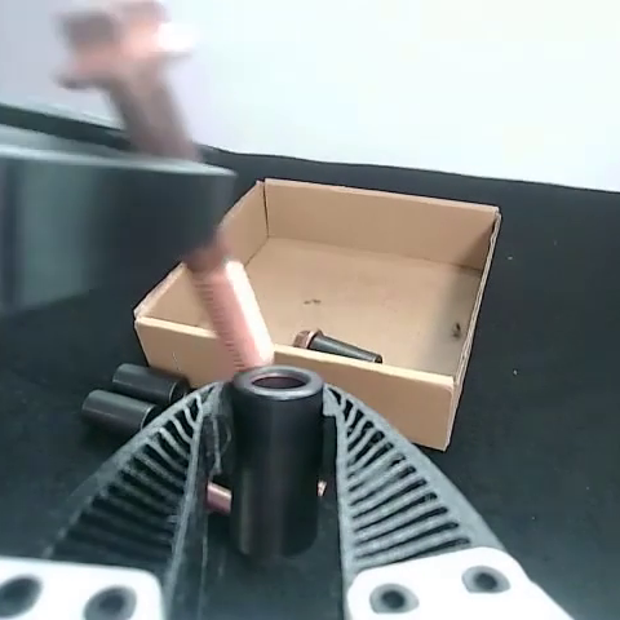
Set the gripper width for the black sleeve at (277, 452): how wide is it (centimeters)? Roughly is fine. Just about 2 cm.
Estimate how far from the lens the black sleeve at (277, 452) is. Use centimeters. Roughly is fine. I'd say 12 cm.
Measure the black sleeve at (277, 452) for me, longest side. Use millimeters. It measures roughly 40 mm.
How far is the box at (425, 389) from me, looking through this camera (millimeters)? Around 248 mm.
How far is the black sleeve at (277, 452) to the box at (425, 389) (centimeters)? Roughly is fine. The distance is about 14 cm.
